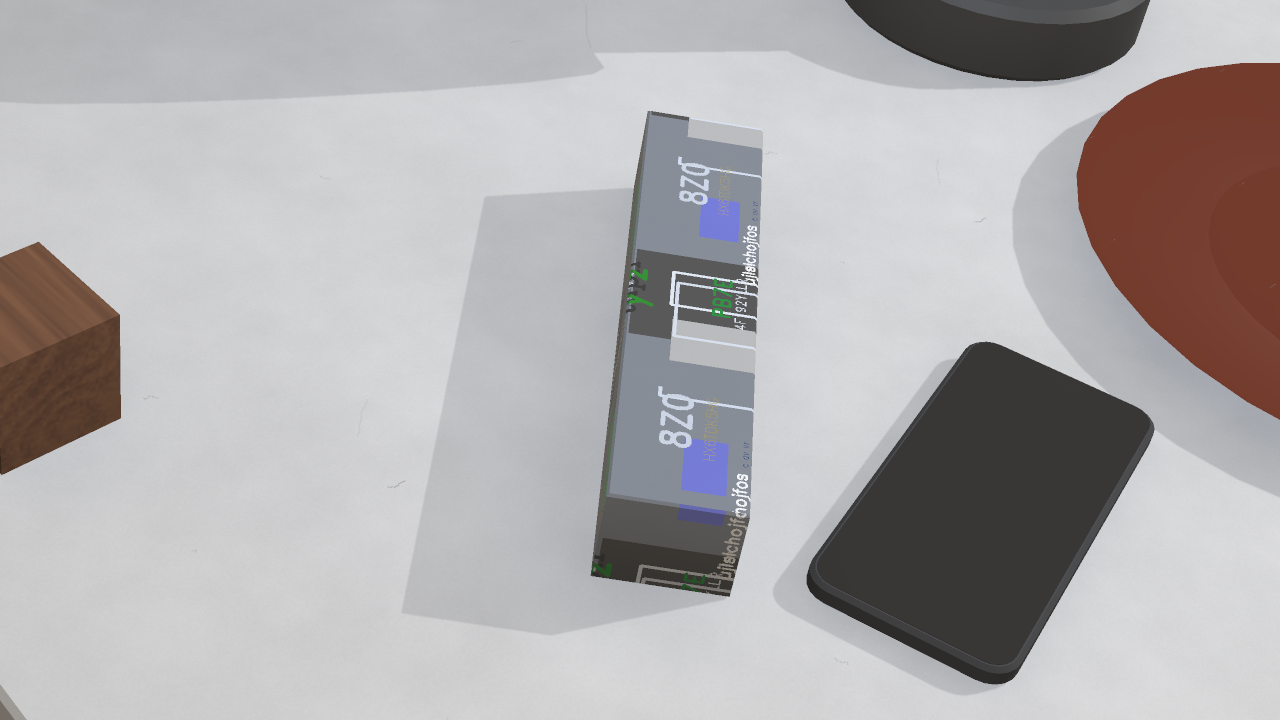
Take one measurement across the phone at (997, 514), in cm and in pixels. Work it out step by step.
True span ≈ 7.1 cm
Edges: (889, 453), (1080, 562)
Span in pixels = sqrt((1080 - 889)^2 + (562 - 453)^2) = 220 px
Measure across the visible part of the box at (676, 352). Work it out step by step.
True span ≈ 4.4 cm
Edges: (616, 345), (754, 361)
Span in pixels = sqrt((754 - 616)^2 + (361 - 345)^2) = 139 px
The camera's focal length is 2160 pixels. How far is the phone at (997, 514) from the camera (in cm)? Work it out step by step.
Distance = focal length * true span / span in pixels = 2160 * 7.1 / 220 = 69.7 cm
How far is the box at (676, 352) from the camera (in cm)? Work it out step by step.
Distance = focal length * true span / span in pixels = 2160 * 4.4 / 139 = 68.4 cm
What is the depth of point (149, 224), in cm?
75.2
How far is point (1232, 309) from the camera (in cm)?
79.8
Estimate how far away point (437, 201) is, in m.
0.787
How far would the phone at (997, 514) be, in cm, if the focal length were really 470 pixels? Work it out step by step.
Distance = focal length * true span / span in pixels = 470 * 7.1 / 220 = 15.2 cm
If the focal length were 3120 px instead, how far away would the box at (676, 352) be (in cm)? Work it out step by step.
Distance = focal length * true span / span in pixels = 3120 * 4.4 / 139 = 98.8 cm
